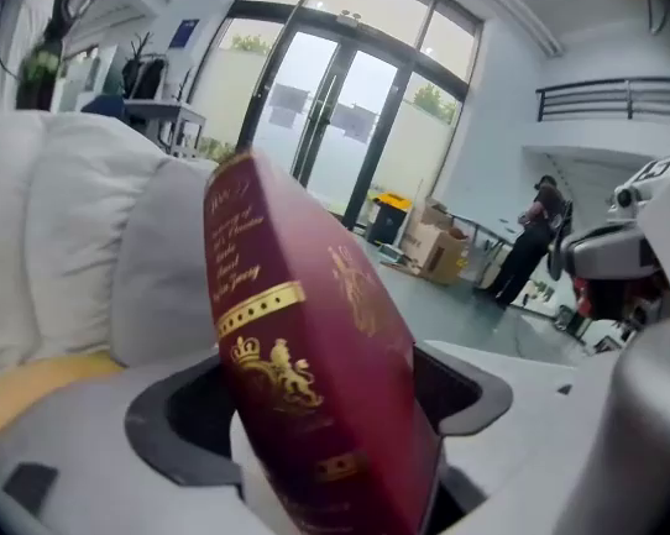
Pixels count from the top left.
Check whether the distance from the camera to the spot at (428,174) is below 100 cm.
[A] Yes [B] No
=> B
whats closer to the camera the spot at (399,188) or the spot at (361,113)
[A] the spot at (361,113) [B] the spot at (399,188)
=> A
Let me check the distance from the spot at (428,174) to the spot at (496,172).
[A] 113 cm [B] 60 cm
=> A
